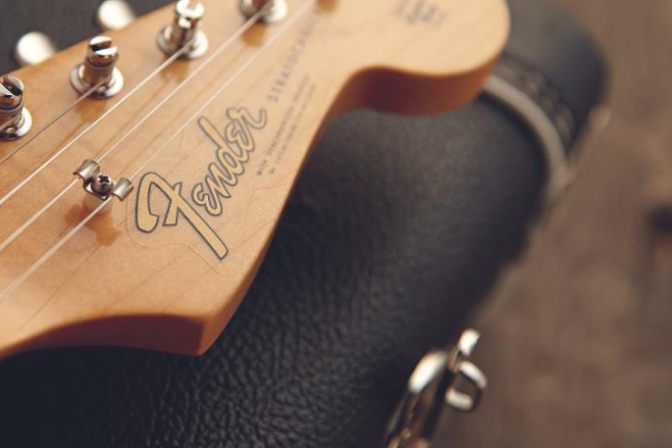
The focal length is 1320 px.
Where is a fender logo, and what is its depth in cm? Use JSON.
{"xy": [210, 184], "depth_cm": 25.5}
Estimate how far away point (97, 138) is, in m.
0.253
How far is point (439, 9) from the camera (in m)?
0.301
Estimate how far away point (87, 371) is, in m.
0.264
